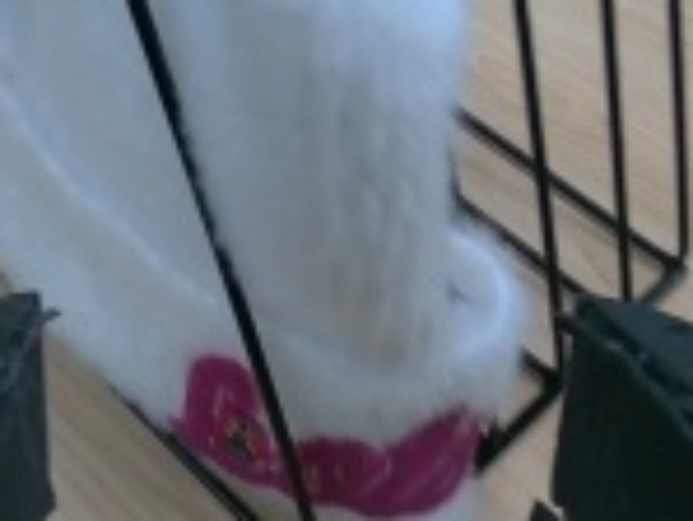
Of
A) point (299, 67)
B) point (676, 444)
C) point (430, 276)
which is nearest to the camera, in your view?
point (676, 444)

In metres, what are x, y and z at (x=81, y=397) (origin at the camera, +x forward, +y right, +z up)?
(0.269, -0.073, -0.038)

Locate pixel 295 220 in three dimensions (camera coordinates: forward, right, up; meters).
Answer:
(0.181, -0.010, 0.007)

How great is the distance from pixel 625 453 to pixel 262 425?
14.2 cm

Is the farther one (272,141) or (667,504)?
(272,141)

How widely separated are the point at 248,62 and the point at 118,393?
129 millimetres

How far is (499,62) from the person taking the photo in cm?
37.7

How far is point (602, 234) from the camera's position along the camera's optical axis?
0.332 meters

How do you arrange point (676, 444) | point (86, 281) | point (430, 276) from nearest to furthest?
1. point (676, 444)
2. point (430, 276)
3. point (86, 281)

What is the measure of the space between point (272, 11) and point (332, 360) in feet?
0.244

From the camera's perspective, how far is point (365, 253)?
0.601 feet

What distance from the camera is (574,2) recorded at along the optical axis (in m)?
0.405

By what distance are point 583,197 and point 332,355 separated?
0.528ft

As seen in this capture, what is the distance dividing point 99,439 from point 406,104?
0.463ft

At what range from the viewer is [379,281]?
18.8 centimetres

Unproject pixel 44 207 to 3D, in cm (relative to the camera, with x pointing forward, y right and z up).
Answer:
(24.6, -7.6, 1.3)

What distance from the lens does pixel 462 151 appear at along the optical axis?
34.7 centimetres

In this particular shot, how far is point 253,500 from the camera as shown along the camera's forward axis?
0.258 meters

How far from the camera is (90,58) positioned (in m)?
0.203

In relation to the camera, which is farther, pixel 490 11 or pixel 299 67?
pixel 490 11

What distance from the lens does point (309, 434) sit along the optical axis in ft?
0.726

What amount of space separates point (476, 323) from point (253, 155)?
0.062 metres

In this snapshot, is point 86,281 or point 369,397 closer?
point 369,397
